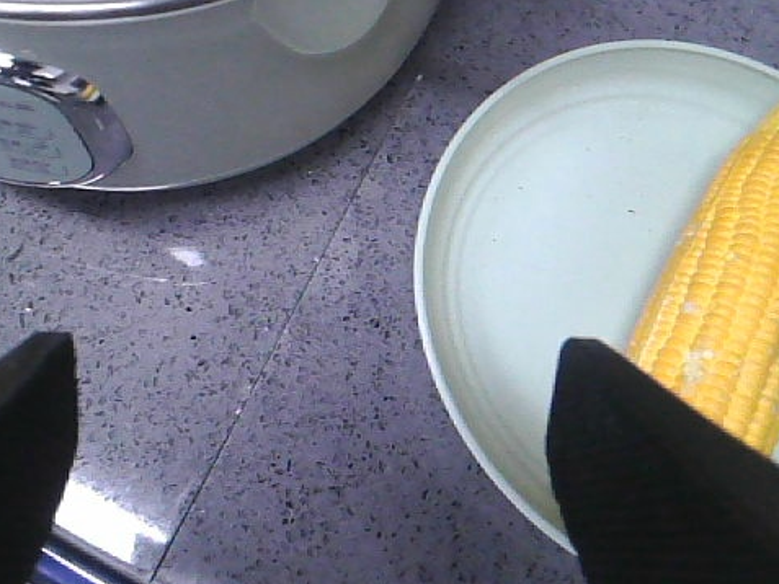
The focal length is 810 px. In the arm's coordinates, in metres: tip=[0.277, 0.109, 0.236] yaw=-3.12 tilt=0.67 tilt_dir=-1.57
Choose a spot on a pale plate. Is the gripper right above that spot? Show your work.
Pale plate: at (567, 186)
Where the gripper would land: (300, 422)
Error right in the picture ≈ 0.103 m
Error up in the picture ≈ 0.092 m
Picture right, in the arm's axes = (cos(yaw), sin(yaw)) = (cos(-3.12), sin(-3.12)) = (-1.000, -0.022)
Picture up, in the arm's axes = (-sin(yaw), cos(yaw)) = (0.022, -1.000)
Move = error right × picture right + error up × picture up = 0.103 × (-1.000, -0.022) + 0.092 × (0.022, -1.000) = (-0.101, -0.094) m
New position = tip + move = (0.277, 0.109) + (-0.101, -0.094) = (0.176, 0.015) m
Distance to move = √((-0.101)² + (-0.094)²) = 0.138 m
Lined up (within 0.02 m)? 0.138 ≥ 0.02, so no
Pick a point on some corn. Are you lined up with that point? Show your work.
Corn: at (722, 333)
Where the gripper would land: (300, 422)
Error right in the picture ≈ 0.133 m
Error up in the picture ≈ 0.029 m
Picture right, in the arm's axes = (cos(yaw), sin(yaw)) = (cos(-3.12), sin(-3.12)) = (-1.000, -0.022)
Picture up, in the arm's axes = (-sin(yaw), cos(yaw)) = (0.022, -1.000)
Move = error right × picture right + error up × picture up = 0.133 × (-1.000, -0.022) + 0.029 × (0.022, -1.000) = (-0.132, -0.032) m
New position = tip + move = (0.277, 0.109) + (-0.132, -0.032) = (0.145, 0.077) m
Distance to move = √((-0.132)² + (-0.032)²) = 0.136 m
Lined up (within 0.02 m)? 0.136 ≥ 0.02, so no
